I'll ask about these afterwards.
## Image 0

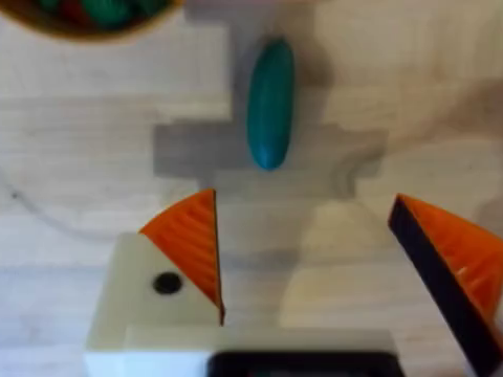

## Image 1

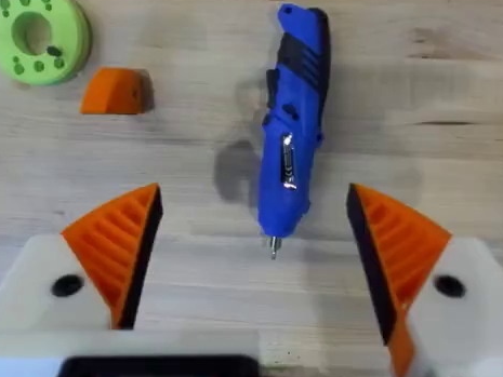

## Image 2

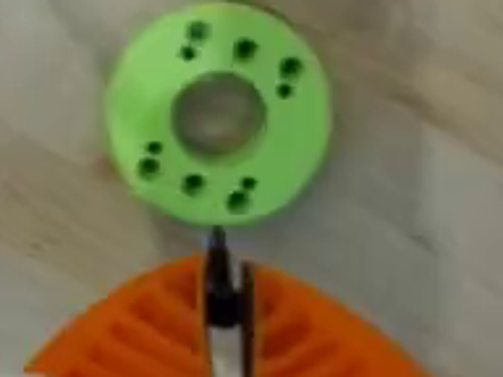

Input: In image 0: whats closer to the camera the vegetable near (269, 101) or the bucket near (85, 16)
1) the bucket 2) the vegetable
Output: 1) the bucket
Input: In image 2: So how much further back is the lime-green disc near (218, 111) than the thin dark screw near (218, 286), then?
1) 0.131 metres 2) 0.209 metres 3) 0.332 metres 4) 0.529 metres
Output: 2) 0.209 metres
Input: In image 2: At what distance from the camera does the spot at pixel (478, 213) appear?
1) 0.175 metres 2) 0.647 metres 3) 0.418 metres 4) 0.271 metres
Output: 3) 0.418 metres
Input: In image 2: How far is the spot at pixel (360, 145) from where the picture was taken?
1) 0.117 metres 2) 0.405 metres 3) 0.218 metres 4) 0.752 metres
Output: 2) 0.405 metres
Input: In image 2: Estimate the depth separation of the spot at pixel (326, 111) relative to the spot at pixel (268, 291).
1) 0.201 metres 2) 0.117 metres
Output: 1) 0.201 metres
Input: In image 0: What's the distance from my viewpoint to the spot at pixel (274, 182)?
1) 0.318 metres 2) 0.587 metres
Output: 1) 0.318 metres
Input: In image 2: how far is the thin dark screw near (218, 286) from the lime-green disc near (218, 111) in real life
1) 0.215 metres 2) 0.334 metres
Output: 1) 0.215 metres
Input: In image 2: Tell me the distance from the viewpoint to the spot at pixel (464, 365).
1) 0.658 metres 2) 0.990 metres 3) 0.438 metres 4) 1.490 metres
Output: 3) 0.438 metres
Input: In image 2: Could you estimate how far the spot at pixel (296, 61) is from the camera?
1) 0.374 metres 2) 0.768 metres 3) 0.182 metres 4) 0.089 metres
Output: 1) 0.374 metres
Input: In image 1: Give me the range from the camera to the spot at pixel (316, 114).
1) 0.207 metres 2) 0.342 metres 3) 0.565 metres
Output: 2) 0.342 metres
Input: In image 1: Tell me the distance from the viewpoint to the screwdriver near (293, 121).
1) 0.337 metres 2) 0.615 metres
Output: 1) 0.337 metres
